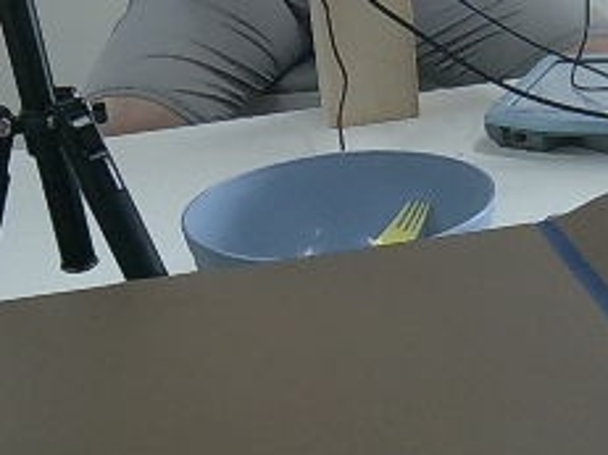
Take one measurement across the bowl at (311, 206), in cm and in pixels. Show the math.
Actual size ≈ 19.7 cm
Edges: (182, 225), (492, 179)
Apparent size = √((492 - 182)² + (225 - 179)²) = 313 px
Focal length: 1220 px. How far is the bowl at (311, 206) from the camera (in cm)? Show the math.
Depth = focal length · actual size / apparent size = 1220 · 19.7 / 313 = 76.8 cm
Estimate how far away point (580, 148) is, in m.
1.092
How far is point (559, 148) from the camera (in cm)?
109.8
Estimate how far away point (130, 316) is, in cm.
62.2
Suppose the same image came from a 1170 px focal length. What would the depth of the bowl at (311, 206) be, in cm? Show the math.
Depth = focal length · actual size / apparent size = 1170 · 19.7 / 313 = 73.6 cm
